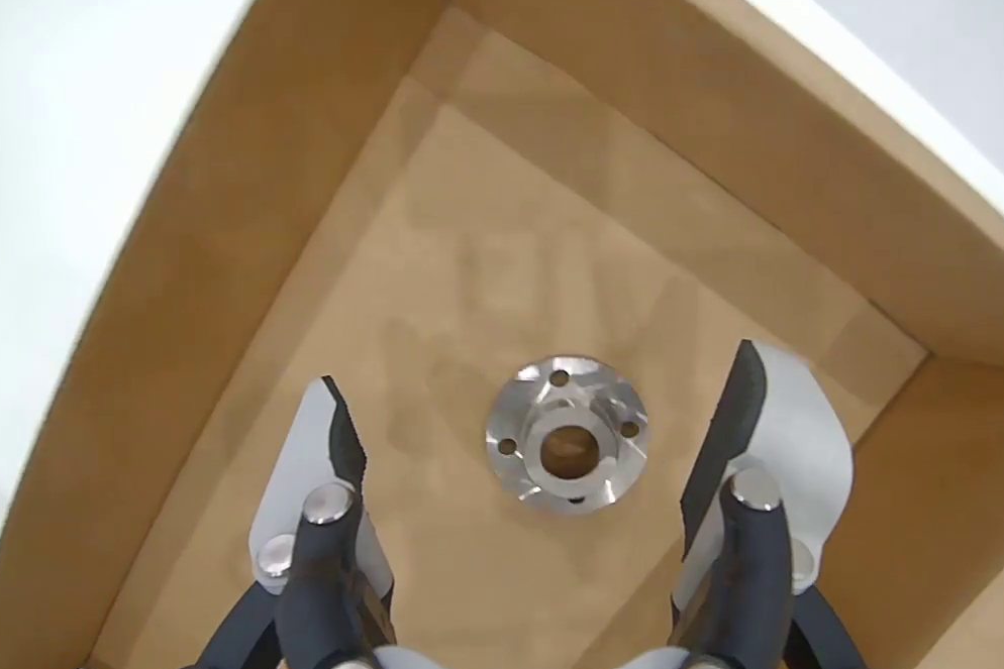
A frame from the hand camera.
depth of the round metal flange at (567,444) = 168 millimeters.
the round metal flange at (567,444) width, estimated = 55 millimeters.
